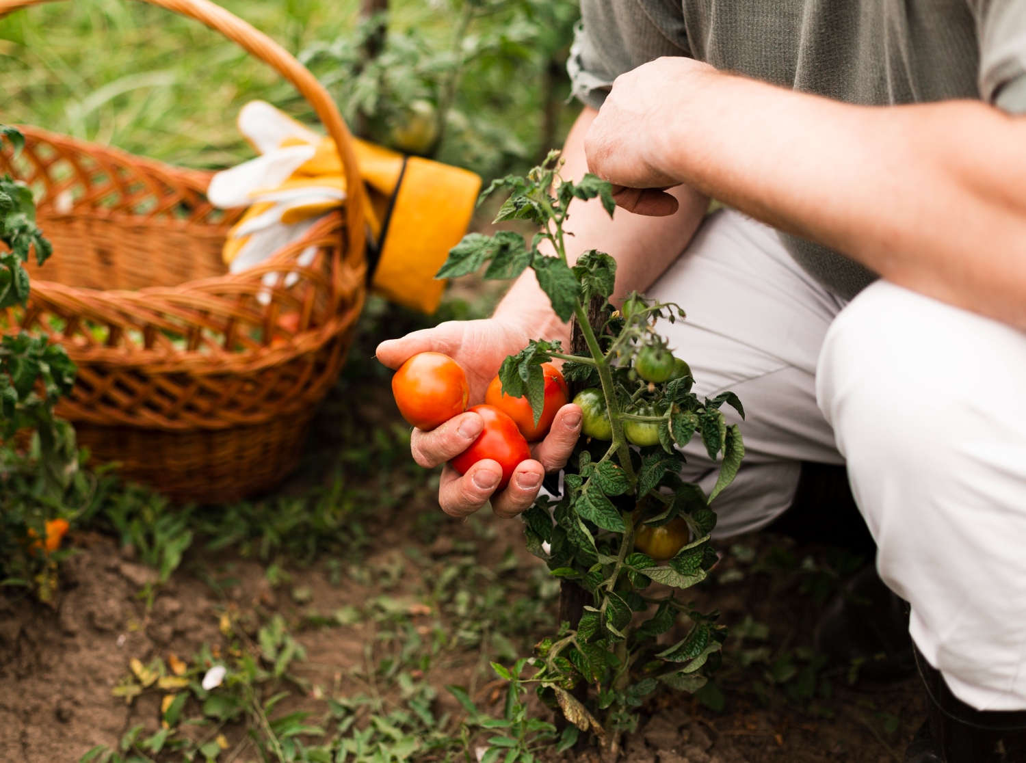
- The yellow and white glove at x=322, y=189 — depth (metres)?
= 1.13
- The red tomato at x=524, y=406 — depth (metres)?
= 0.75
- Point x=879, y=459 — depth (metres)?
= 0.63
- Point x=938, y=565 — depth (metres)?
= 0.64
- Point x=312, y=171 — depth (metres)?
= 1.17
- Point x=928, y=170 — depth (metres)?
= 0.60
